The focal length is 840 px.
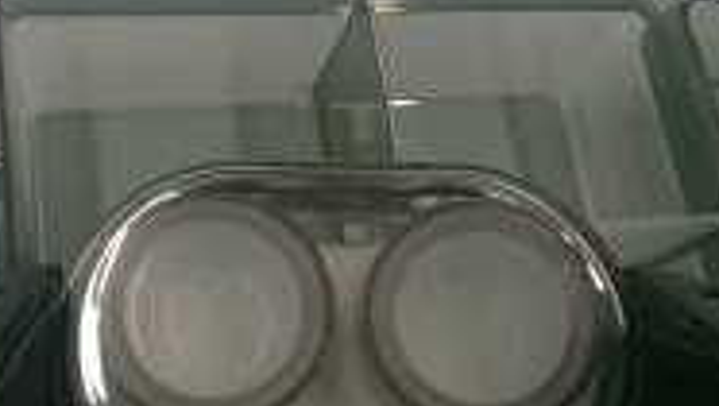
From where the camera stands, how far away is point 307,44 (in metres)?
0.163

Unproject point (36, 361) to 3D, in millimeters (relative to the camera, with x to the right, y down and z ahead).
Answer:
(-31, 15, 76)

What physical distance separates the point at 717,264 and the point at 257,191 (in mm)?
116

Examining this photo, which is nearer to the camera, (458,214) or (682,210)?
(458,214)

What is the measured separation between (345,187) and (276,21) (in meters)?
0.077

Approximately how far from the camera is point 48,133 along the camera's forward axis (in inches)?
6.62

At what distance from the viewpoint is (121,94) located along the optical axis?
17.0 centimetres

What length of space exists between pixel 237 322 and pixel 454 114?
0.423 ft

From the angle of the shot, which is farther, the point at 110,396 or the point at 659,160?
the point at 659,160

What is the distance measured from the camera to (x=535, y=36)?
0.179 meters

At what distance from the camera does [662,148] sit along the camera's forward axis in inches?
7.09

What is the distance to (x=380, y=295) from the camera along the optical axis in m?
0.079

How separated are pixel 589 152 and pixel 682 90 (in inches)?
1.18

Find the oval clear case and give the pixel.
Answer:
(345, 346)

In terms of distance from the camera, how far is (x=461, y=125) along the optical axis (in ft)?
0.647

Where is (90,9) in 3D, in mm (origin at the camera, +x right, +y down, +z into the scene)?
(-45, -32, 139)

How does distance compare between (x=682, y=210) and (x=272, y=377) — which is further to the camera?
(x=682, y=210)

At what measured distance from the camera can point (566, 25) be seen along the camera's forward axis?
0.578 feet
